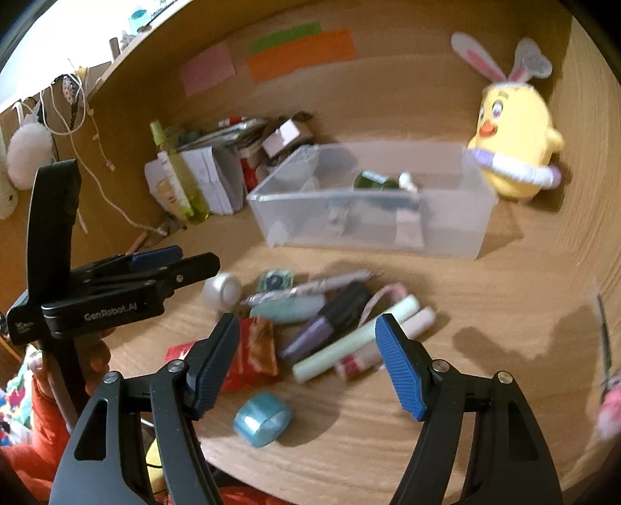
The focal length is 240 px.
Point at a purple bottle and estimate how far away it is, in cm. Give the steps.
Location: (346, 307)
Endpoints: (287, 362), (367, 288)
Span in pixels = √((367 - 287)² + (362 - 288)²) = 109 px
Real span ≈ 8.8 cm
Distance = focal length × real span / span in pixels = 240 × 8.8 / 109 = 19.4 cm
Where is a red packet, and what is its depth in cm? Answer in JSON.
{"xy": [253, 365], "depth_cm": 16.2}
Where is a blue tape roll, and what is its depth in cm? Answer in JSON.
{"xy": [264, 418], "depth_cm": 12.3}
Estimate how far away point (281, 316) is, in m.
0.21
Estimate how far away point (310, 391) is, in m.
0.16
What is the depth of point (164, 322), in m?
0.26
